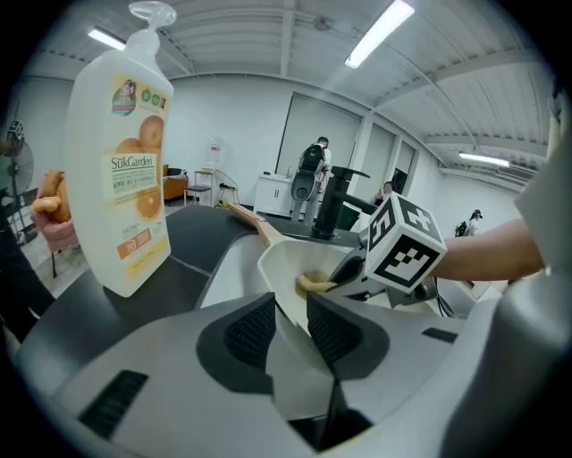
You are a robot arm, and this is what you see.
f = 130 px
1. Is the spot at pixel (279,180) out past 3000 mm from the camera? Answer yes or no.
No
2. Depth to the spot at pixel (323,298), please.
~9.6 cm
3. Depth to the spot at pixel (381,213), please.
~14.8 cm
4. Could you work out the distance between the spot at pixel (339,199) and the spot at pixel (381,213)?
~18.2 cm
